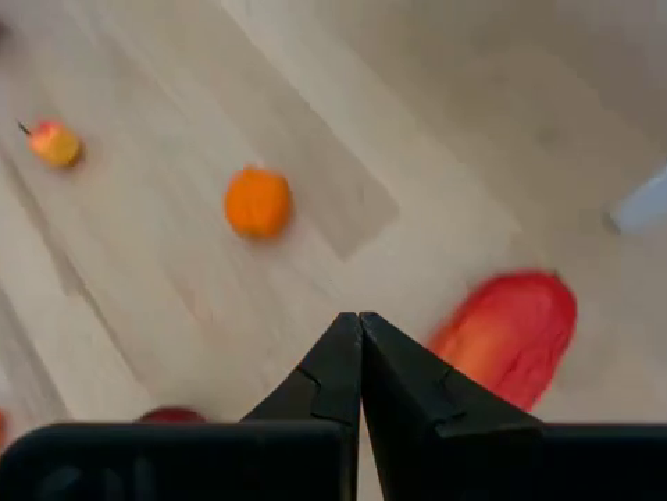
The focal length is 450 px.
The surface at <330, 192> and the surface at <666, 297>: distance? Report lengths in centimetres.
Answer:
19.9 centimeters
How far does the surface at <662, 270> lie from the point of view of this shot? Report lengths in centimetres.
Answer:
Approximately 25.7 centimeters.
what's the real distance the surface at <655, 137> to the surface at <207, 338>
Report lengths in centimetres.
Answer:
29.6 centimeters
What's the distance from my viewpoint to the surface at <655, 137>? Report lengths in centimetres.
Answer:
27.7 centimeters or so.
Tell me how far into the scene the surface at <666, 297> sits, measured from the camera. Report lengths in centimetres.
Answer:
25.4 centimeters or so.
What's the depth of the surface at <152, 112> in this frame? Report lengths in centimetres.
Answer:
Somewhere near 30.8 centimeters.
Distance from the surface at <662, 270> to the surface at <377, 150>? Report lengths in centimetres.
Answer:
Somewhere around 17.6 centimeters.
